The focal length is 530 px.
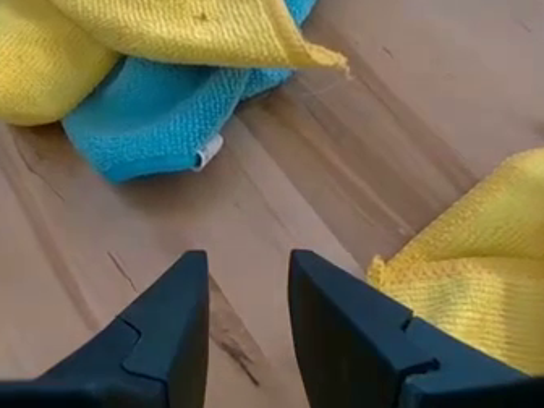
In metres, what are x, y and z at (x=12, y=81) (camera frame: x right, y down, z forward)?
(-0.101, -0.047, 0.190)

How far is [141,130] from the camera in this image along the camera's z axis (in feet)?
0.61

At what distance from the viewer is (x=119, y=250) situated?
199mm

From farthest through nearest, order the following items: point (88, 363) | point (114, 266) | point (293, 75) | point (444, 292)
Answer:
point (293, 75) > point (114, 266) > point (444, 292) > point (88, 363)

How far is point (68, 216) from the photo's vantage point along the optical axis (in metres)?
0.21

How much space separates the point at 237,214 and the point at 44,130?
3.82 inches

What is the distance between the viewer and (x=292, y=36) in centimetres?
17.8

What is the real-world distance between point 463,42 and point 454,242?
0.282 feet

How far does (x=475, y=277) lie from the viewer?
17.4 centimetres

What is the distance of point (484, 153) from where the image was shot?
0.20 meters

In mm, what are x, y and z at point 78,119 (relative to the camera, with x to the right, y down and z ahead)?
(-78, -34, 202)

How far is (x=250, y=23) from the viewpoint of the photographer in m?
0.18

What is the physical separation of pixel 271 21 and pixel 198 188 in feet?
0.22

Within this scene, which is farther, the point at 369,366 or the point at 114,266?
the point at 114,266

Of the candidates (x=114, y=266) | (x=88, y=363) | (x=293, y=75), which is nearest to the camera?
(x=88, y=363)

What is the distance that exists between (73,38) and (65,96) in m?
0.02

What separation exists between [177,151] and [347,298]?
0.12 metres

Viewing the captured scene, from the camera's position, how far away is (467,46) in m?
0.22

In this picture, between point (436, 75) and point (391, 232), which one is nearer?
point (391, 232)

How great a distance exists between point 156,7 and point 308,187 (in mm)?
88

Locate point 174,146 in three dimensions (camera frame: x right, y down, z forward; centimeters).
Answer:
(-3.5, -2.1, 18.5)

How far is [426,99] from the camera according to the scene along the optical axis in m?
0.21

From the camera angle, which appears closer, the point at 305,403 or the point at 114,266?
the point at 305,403
